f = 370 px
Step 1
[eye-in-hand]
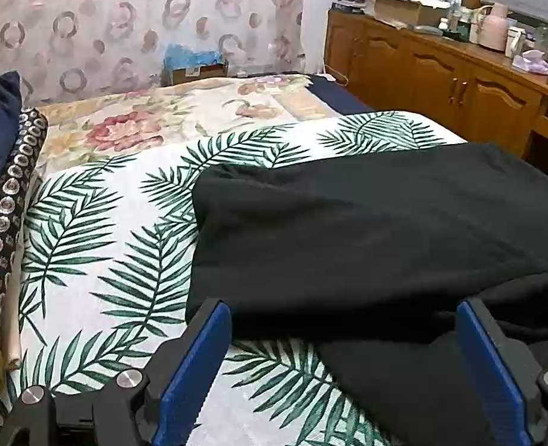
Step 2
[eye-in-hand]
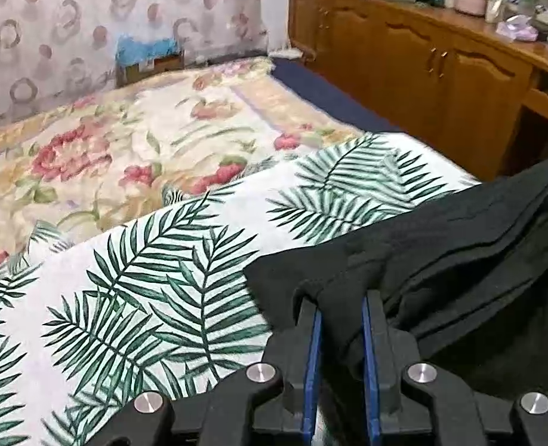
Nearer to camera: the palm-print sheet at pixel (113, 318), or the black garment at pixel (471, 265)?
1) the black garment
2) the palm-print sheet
1)
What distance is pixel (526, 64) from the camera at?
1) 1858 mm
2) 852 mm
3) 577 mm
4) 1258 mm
2)
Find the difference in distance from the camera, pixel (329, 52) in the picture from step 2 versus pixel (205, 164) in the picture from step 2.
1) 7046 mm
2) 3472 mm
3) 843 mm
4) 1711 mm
3)
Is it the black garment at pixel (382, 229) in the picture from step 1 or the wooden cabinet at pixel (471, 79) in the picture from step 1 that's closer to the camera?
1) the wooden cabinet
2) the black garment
2)
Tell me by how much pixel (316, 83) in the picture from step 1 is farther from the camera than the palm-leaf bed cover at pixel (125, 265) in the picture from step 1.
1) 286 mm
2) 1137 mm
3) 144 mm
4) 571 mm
2)
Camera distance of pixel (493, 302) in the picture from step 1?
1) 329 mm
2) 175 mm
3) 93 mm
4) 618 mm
2)
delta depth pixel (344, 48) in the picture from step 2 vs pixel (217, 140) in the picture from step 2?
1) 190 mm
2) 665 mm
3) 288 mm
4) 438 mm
2)
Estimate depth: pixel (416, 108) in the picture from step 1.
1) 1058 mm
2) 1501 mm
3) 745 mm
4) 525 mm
2)
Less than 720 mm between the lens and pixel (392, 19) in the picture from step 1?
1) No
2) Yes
1)
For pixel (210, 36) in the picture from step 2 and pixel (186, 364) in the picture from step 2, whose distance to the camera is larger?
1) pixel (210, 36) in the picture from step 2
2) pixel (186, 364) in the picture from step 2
1)
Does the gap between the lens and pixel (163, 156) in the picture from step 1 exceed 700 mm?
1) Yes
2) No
2)
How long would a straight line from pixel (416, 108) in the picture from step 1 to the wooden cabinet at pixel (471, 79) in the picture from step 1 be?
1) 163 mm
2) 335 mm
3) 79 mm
2)
